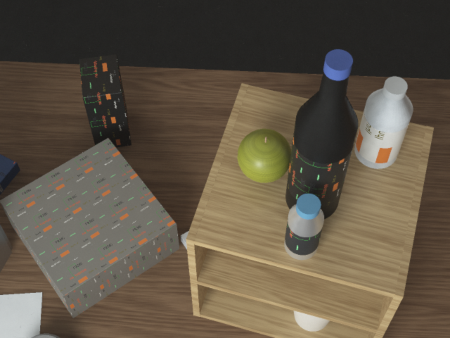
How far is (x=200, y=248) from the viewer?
1111mm

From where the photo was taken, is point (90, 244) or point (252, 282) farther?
point (90, 244)

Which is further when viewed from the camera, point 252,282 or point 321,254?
point 252,282

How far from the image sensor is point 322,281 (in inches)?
45.68

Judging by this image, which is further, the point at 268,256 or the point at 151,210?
the point at 151,210

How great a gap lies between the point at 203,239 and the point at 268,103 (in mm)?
251

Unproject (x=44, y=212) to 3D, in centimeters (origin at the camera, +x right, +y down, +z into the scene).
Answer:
(-30.5, 7.3, 128.2)

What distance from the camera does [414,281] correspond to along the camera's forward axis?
52.00 inches

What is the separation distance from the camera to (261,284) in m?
1.158

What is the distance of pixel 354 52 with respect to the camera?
8.715 feet

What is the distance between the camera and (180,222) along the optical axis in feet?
4.535

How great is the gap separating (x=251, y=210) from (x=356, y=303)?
22.7 centimetres

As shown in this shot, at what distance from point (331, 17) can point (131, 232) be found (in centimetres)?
170.7

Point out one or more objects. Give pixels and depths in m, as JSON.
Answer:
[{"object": "bottle", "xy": [323, 137], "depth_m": 0.894}]

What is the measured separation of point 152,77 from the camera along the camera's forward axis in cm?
155.9

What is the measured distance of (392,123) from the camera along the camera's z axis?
101.2cm

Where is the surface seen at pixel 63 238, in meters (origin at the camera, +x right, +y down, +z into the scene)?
(-0.267, 0.115, 1.257)

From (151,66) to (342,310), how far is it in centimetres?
164.9
